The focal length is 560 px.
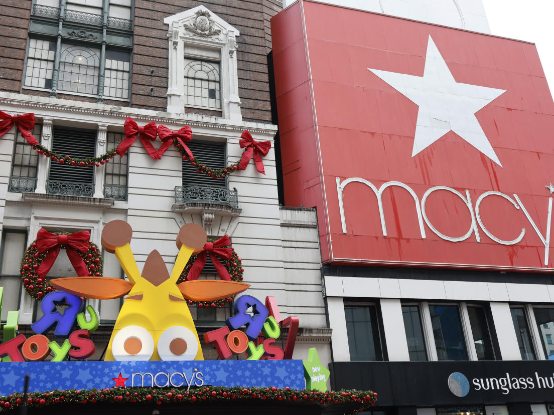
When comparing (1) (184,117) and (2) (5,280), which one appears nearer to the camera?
(2) (5,280)

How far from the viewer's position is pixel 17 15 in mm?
24640

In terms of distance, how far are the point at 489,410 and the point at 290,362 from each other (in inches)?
460

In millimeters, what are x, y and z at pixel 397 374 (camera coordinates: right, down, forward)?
(4978, 6910, 23052)

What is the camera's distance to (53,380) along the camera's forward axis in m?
15.4

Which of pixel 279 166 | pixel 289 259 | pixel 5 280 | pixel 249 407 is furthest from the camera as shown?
pixel 279 166

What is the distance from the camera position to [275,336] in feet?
63.5

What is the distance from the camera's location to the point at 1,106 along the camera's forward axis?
2273cm

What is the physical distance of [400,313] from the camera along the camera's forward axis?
2463 cm

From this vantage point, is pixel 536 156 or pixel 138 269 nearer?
pixel 138 269

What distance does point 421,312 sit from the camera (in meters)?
25.4

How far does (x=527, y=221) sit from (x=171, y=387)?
824 inches

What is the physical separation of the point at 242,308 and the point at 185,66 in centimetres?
1332

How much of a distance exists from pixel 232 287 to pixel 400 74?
16.7 metres

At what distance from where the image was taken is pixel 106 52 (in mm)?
26090

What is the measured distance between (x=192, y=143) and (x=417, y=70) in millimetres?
13334

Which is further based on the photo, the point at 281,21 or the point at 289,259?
the point at 281,21

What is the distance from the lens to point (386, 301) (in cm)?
2461

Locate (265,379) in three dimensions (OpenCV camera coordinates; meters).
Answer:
(-0.35, 5.30, 17.14)

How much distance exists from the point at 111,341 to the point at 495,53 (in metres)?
27.7

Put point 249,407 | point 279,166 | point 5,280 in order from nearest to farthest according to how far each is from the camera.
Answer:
point 249,407 → point 5,280 → point 279,166

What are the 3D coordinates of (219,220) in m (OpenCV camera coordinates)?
(-2.47, 0.57, 23.76)

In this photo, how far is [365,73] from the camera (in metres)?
28.9
